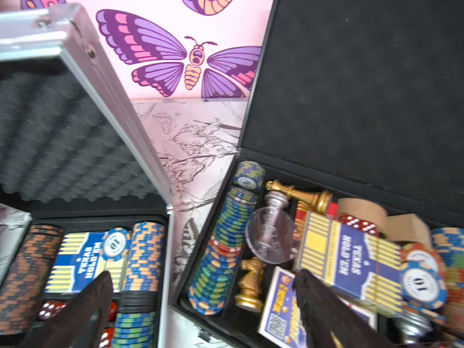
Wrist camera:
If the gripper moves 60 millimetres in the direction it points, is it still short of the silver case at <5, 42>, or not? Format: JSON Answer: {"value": false}
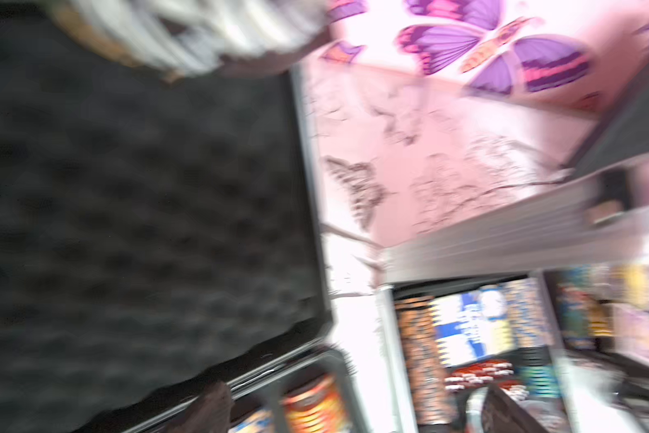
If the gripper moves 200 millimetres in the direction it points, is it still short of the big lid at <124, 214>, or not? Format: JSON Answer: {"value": false}
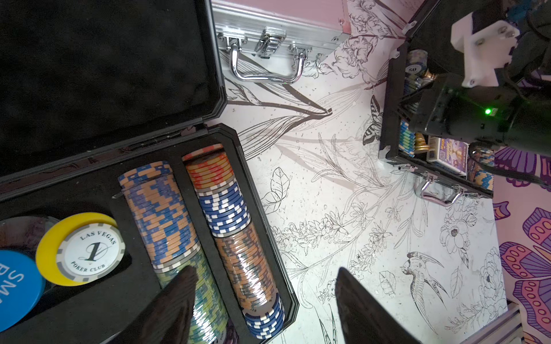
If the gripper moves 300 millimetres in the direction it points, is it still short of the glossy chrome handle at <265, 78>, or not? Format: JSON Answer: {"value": false}
